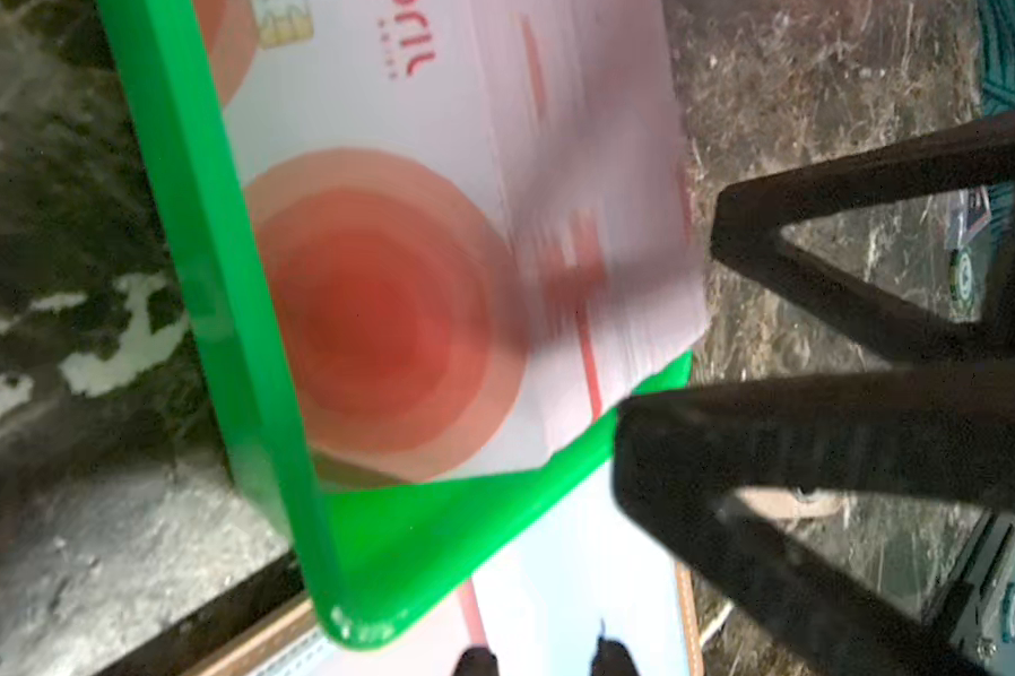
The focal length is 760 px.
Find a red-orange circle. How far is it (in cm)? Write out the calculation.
Location: (390, 265)
Endpoints: (359, 150), (443, 473)
Apparent size = √((443 - 359)² + (473 - 150)²) = 334 px
Actual size ≈ 5.0 cm
Depth = focal length · actual size / apparent size = 760 · 5.0 / 334 = 11.4 cm
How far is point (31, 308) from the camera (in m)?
0.11
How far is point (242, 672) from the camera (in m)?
0.12
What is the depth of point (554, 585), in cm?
17.9
